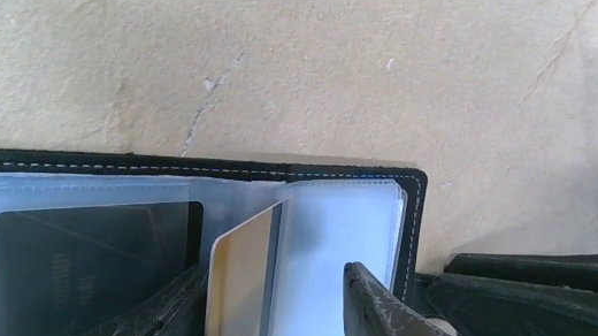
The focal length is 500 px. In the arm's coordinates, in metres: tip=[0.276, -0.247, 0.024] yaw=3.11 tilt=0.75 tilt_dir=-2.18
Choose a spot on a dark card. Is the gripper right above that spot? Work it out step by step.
Dark card: pixel (85, 260)
Where the gripper would land: (271, 267)
Error right in the picture ≈ -0.052 m
Error up in the picture ≈ 0.008 m
Picture right, in the arm's axes = (cos(yaw), sin(yaw)) = (cos(3.11), sin(3.11)) = (-1.000, 0.032)
Picture up, in the arm's axes = (-sin(yaw), cos(yaw)) = (-0.032, -1.000)
Move = error right × picture right + error up × picture up = -0.052 × (-1.000, 0.032) + 0.008 × (-0.032, -1.000) = (0.052, -0.010) m
Target = tip + move = (0.276, -0.247) + (0.052, -0.010) = (0.328, -0.257) m
Length of the move = √(0.052² + (-0.010)²) = 0.053 m
Lined up (within 0.02 m)? 0.053 ≥ 0.02, so no
